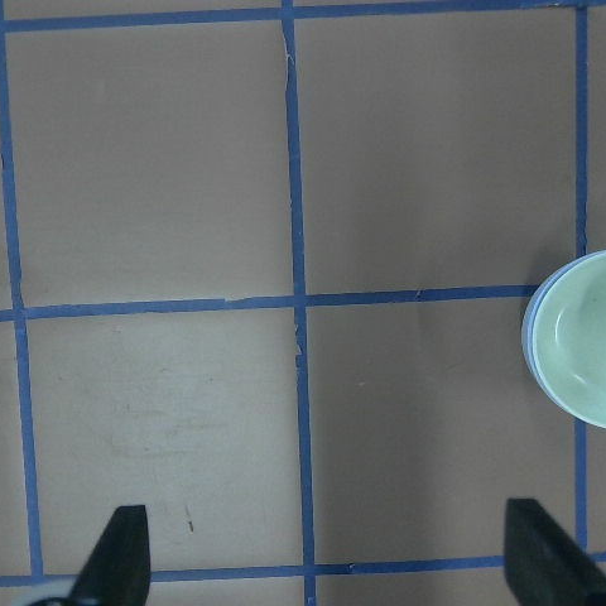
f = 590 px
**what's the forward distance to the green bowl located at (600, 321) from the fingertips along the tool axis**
33.5 cm

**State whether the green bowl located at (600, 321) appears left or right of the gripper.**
right

